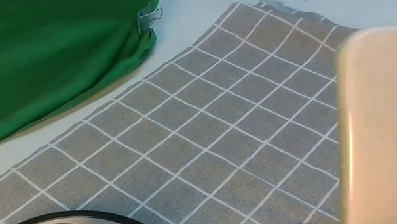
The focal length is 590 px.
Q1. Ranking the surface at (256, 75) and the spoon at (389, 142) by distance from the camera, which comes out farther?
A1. the surface at (256, 75)

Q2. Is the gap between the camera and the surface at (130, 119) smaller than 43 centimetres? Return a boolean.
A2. false

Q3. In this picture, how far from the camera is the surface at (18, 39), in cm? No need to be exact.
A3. about 55 centimetres

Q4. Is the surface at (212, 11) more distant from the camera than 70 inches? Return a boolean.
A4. false

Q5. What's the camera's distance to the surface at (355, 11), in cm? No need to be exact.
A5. about 83 centimetres

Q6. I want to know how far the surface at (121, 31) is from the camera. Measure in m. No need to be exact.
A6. about 0.66 metres

